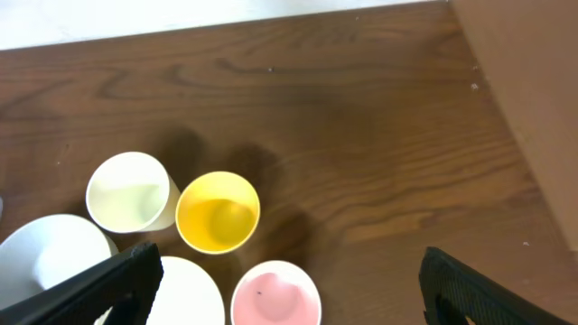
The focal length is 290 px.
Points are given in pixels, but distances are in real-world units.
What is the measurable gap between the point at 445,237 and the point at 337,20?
0.354 m

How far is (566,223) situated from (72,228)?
0.594 meters

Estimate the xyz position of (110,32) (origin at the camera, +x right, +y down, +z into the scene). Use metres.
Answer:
(-0.253, -0.185, 0.418)

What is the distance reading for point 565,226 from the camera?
0.367 m

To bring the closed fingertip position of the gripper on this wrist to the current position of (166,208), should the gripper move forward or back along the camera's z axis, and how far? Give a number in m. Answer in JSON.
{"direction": "forward", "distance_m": 0.183}

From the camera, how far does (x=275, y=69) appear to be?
429 millimetres

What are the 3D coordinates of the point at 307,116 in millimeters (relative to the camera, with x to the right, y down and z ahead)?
(29, -62, 406)

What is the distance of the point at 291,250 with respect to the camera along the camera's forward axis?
34.3 cm

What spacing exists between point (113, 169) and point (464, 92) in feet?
1.539

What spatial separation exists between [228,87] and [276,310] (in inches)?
11.56

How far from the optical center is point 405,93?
0.424 m

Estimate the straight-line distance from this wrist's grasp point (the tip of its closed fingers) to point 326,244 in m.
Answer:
0.265

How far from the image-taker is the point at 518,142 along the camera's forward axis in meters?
0.403

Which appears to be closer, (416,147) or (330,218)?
(330,218)

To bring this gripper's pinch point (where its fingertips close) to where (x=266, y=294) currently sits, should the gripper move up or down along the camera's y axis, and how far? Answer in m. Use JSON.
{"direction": "down", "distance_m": 0.114}

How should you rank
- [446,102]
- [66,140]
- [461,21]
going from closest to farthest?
[66,140] < [446,102] < [461,21]

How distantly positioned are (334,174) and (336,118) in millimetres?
81

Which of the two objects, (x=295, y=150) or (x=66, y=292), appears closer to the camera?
(x=66, y=292)

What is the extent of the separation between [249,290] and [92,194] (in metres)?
0.178

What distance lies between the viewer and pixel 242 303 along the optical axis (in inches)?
10.61

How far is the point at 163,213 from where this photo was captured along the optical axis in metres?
0.278

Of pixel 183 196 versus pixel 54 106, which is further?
pixel 54 106

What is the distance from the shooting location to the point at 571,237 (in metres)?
0.362

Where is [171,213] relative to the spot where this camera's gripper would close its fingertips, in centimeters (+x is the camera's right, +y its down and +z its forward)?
(-11.8, 1.9, 20.6)

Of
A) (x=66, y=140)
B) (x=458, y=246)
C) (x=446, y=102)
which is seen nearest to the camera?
(x=458, y=246)

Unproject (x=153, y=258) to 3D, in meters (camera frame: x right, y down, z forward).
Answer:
(-0.042, 0.031, 0.092)

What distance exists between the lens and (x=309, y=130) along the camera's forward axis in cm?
39.8
